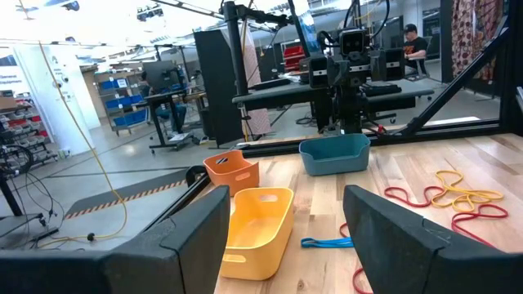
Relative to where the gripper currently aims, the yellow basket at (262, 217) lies 13 mm to the left and 212 mm down.
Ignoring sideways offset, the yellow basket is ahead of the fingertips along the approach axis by 294 mm.
